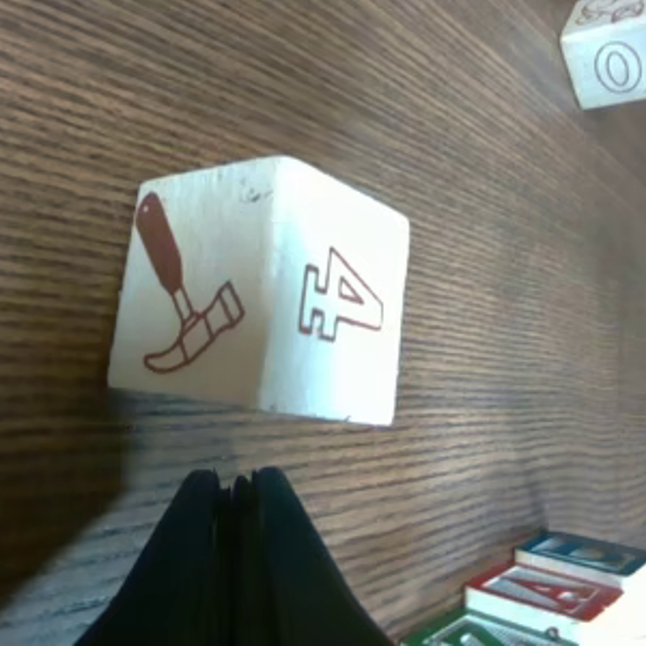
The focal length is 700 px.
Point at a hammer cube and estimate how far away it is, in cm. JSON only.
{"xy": [265, 270], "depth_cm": 8.2}
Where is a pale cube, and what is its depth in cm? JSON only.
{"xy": [623, 41], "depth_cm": 22.8}
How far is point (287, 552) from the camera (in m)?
0.069
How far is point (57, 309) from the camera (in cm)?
9.4
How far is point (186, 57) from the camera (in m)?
0.113
